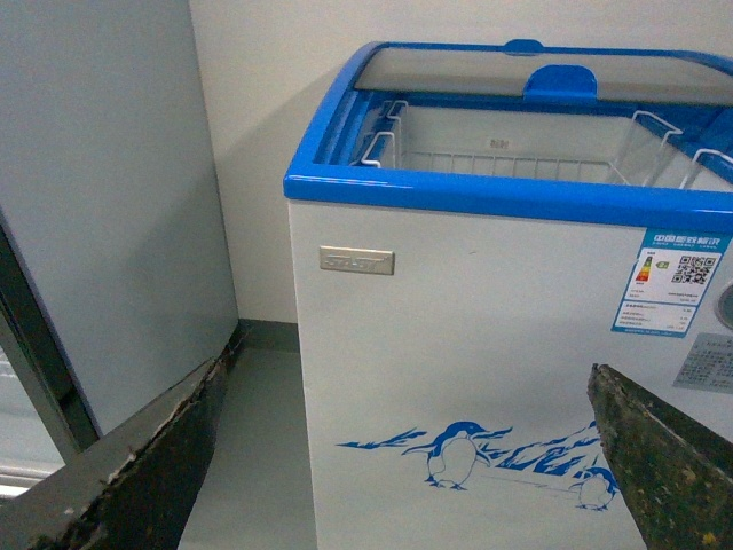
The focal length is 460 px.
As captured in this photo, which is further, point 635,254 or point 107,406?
point 107,406

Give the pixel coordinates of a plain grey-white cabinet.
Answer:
(103, 206)

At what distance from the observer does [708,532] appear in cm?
7.0

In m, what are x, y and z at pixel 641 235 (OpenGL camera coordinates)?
(0.221, 0.037, -0.364)

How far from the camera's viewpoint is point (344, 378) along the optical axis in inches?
19.66

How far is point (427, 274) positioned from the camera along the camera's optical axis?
41.5 centimetres

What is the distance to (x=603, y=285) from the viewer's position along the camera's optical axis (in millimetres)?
394

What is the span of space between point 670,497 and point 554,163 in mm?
875

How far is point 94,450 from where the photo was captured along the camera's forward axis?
6.9 centimetres

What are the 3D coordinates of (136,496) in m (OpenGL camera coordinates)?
(-0.034, -0.032, -0.067)

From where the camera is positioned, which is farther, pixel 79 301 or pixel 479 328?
pixel 79 301

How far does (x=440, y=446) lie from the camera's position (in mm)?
534

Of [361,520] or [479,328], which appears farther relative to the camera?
[361,520]

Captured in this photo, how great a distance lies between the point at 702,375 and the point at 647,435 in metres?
0.442

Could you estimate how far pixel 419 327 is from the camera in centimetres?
44.8

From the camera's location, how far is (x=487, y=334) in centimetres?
43.9

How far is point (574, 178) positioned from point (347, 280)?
62.9 centimetres
